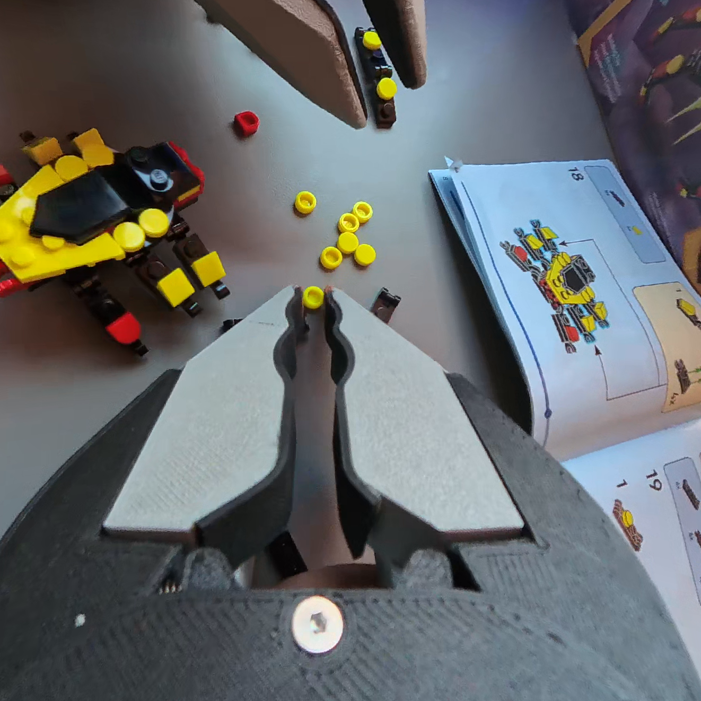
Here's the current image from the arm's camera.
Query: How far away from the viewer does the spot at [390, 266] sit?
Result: ~168 mm
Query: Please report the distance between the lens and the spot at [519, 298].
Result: ~165 mm
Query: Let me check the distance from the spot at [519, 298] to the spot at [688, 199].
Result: ~98 mm
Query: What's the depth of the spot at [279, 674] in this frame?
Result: ~47 mm
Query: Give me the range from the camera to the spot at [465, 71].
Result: ~200 mm
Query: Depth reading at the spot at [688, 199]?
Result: ~195 mm
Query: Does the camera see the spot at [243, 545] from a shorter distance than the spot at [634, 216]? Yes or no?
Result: yes
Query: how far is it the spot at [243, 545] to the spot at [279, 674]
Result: ~25 mm
